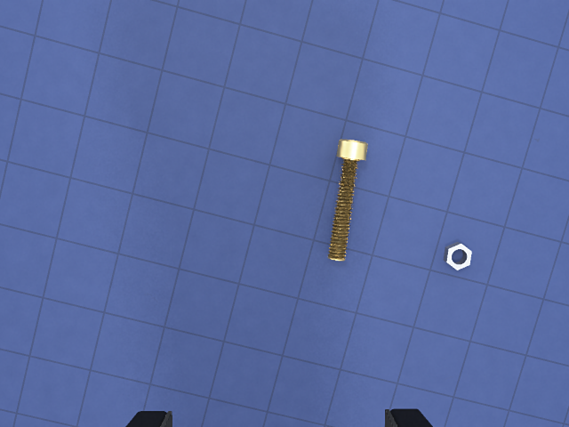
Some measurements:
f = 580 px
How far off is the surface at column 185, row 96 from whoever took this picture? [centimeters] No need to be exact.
Approximately 31 centimeters
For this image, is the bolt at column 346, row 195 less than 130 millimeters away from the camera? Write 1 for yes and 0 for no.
0
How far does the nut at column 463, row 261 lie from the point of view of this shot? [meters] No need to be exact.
Approximately 0.32 meters
